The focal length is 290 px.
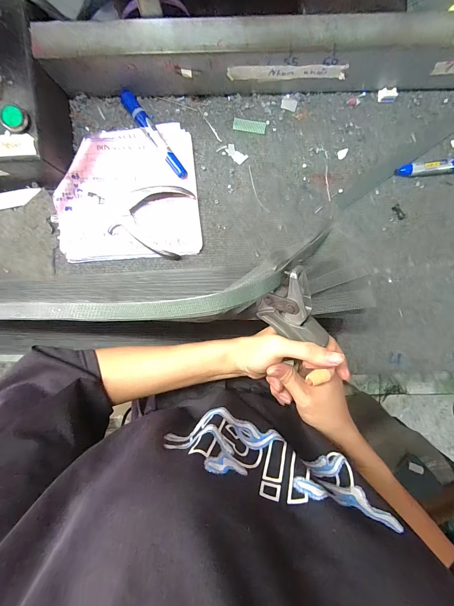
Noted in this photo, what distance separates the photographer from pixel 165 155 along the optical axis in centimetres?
40.6

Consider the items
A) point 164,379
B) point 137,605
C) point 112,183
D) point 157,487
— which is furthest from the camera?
point 112,183

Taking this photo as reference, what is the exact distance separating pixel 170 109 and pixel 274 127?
6.08 inches

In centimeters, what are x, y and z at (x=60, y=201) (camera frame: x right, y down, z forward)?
(-23.8, -14.5, 40.8)

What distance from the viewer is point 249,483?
202 millimetres

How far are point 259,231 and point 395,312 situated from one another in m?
0.244

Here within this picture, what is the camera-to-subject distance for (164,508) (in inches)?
6.27

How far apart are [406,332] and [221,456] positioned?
37.1 centimetres

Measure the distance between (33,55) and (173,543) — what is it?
50.7 cm

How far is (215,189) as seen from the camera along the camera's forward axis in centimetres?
42.3

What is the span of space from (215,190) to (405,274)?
1.028 feet

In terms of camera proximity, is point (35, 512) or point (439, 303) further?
point (439, 303)

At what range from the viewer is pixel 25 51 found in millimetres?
335

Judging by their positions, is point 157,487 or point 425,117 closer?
point 157,487

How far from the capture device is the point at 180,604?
136mm

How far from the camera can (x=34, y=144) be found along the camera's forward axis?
1.121ft

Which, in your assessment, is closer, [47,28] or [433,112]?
[47,28]

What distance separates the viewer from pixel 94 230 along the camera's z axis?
42.4 centimetres

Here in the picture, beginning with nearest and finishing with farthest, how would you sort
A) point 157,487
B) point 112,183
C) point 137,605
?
point 137,605
point 157,487
point 112,183

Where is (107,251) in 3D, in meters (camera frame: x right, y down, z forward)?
(-0.179, -0.077, 0.428)

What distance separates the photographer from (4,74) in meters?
0.333

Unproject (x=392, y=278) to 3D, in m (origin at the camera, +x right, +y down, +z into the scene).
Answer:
(0.253, -0.037, 0.437)
